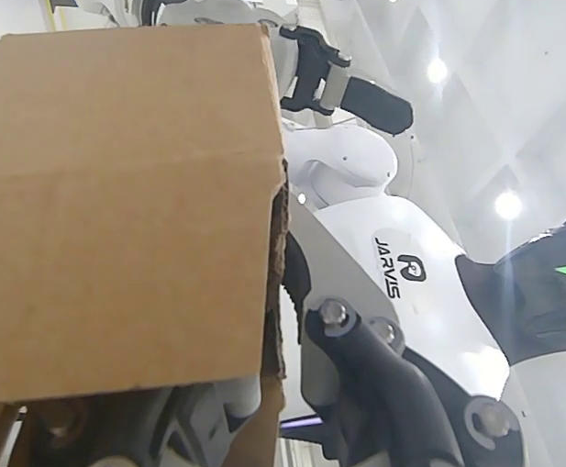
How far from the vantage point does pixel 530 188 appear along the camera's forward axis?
14.247 feet

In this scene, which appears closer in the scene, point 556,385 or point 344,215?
point 344,215

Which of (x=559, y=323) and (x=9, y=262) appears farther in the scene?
(x=559, y=323)

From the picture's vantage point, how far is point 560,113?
4.147 meters

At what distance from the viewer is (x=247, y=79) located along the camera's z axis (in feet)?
0.319

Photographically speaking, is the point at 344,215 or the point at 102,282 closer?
the point at 102,282

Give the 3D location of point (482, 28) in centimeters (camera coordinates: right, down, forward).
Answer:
(222.1, -227.0, 468.7)

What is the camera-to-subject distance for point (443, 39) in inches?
200.89

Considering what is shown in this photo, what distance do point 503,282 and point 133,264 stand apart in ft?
1.915

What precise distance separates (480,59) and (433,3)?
1.048 metres

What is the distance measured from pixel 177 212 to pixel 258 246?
0.043ft

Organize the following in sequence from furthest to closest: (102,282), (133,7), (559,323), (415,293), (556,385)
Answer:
(556,385), (559,323), (415,293), (133,7), (102,282)

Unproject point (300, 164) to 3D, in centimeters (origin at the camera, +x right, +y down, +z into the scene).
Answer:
(2.6, -10.1, 64.2)

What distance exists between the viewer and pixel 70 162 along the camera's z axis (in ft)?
0.228

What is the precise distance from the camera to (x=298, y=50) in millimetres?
228

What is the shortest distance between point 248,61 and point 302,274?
5.4 cm

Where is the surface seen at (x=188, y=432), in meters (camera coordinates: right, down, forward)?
(-0.016, 0.033, 0.074)

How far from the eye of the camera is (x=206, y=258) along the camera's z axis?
0.063 metres

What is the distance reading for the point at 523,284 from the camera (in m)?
0.542

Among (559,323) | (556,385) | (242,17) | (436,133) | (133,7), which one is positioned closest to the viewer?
(242,17)

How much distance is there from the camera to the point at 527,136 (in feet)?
14.472

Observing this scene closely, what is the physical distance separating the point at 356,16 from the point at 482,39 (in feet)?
7.343

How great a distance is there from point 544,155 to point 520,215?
2.129 ft
